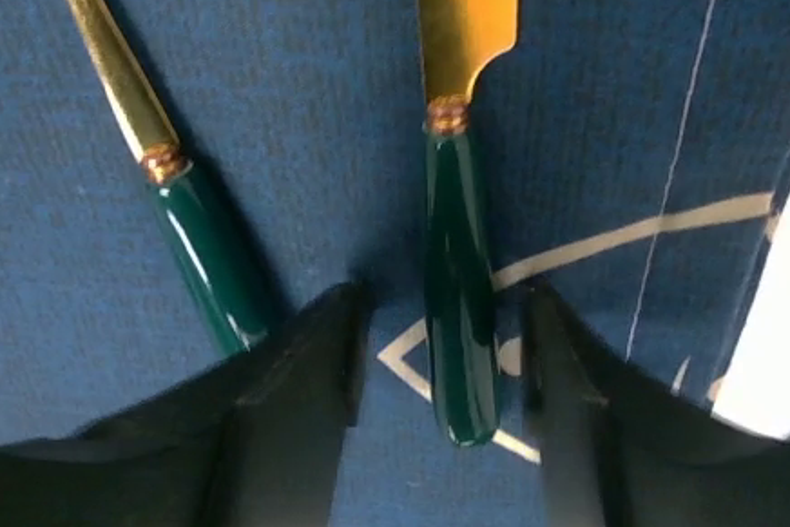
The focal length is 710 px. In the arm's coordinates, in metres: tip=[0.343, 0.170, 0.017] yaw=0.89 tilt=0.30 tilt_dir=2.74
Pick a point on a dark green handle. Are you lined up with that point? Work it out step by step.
Dark green handle: pixel (459, 277)
Going straight down, the gripper lands at: (441, 301)
Offset right in the picture ≈ 0.005 m
Offset up in the picture ≈ 0.013 m
Picture right, in the arm's axes = (cos(yaw), sin(yaw)) = (cos(0.89), sin(0.89)) = (0.629, 0.777)
Picture up, in the arm's axes = (-sin(yaw), cos(yaw)) = (-0.777, 0.629)
Move = offset right × picture right + offset up × picture up = 0.005 × (0.629, 0.777) + 0.013 × (-0.777, 0.629) = (-0.007, 0.012) m
Target = tip + move = (0.343, 0.170) + (-0.007, 0.012) = (0.336, 0.182) m
Length of the move = √((-0.007)² + 0.012²) = 0.014 m
Lined up (within 0.02 m)? 0.014 < 0.02, so yes
